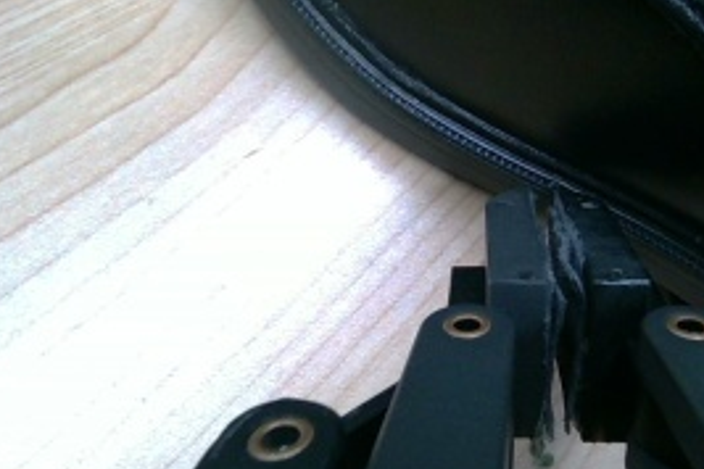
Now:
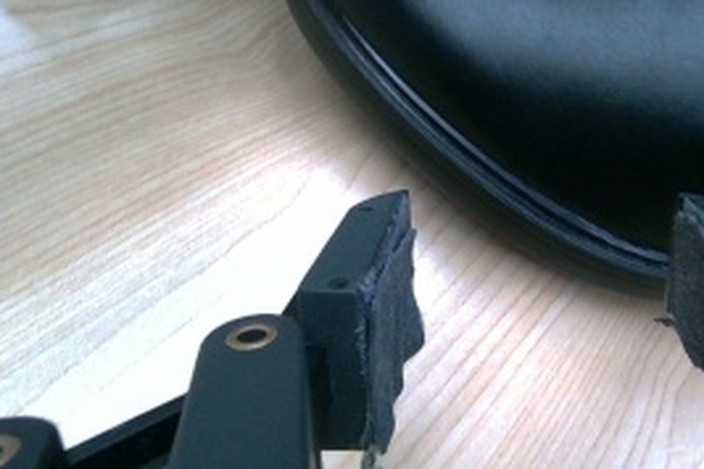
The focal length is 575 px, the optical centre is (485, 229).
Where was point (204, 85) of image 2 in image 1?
out of view
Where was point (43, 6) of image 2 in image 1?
out of view
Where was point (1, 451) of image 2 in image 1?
on the gripper
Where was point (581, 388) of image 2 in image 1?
hidden
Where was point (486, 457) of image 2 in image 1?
hidden
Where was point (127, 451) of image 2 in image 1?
on the gripper
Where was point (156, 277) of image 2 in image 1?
out of view
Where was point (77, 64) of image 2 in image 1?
out of view
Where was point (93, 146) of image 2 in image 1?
out of view
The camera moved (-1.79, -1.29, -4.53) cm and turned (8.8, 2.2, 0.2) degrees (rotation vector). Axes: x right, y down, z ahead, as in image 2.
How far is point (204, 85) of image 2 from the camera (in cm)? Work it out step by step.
Same point in image 1: out of view, so can't triangulate
Depth ~ 16.8 cm
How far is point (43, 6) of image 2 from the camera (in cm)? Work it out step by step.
Same point in image 1: out of view, so can't triangulate
Depth ~ 16.5 cm
